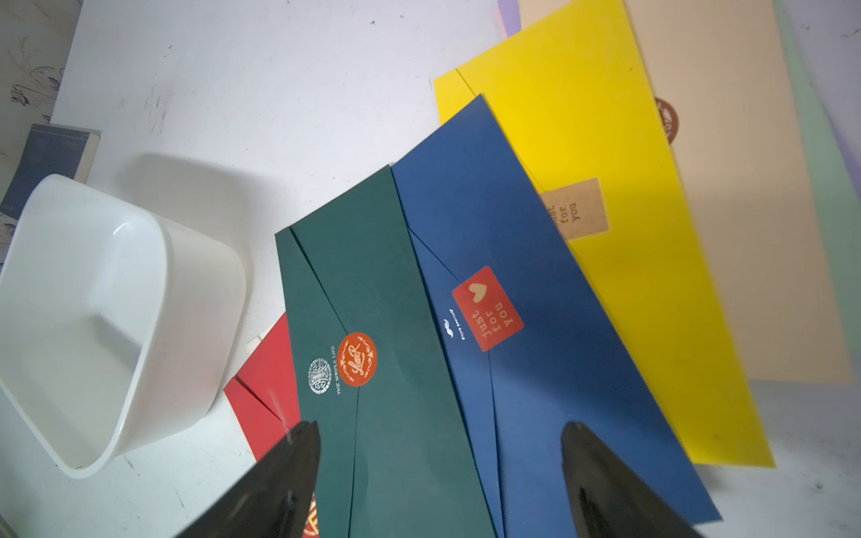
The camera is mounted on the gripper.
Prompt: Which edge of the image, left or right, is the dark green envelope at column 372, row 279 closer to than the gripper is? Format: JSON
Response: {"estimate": "left"}

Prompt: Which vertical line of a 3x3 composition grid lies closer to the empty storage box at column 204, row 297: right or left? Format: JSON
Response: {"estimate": "left"}

